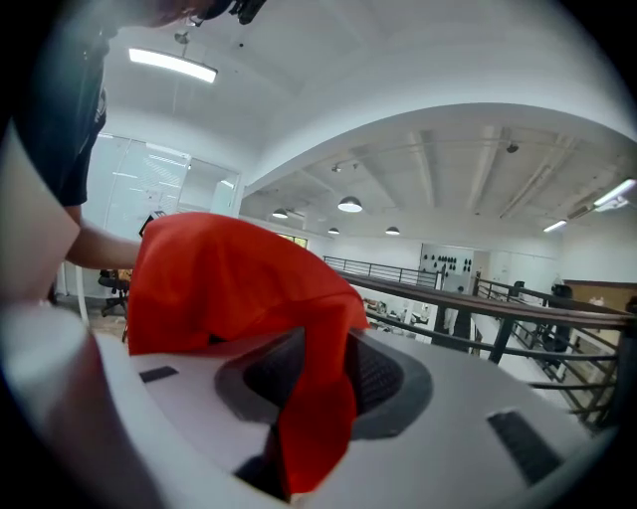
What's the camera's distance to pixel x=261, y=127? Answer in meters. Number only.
2.59

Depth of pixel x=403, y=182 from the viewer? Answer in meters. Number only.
4.41

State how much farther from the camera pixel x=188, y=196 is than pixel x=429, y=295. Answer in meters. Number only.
1.35

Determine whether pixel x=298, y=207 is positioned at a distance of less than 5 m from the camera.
No

